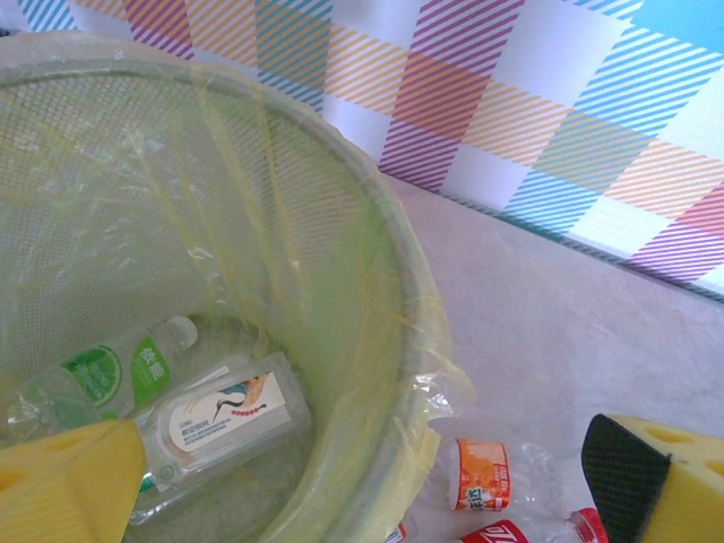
Compute the norm of the vector from the bin at (170, 158) to the green-labelled bottle at (100, 379). Answer in cm.
Answer:
Approx. 16.4 cm
Which is at less depth: the green-labelled bottle at (100, 379) or the bin at (170, 158)?
Answer:
The bin
In three-dimensional space, how far apart are the white-labelled bottle at (221, 419) and the surface at (571, 524) (cm)?
Answer:
Approx. 31.1 cm
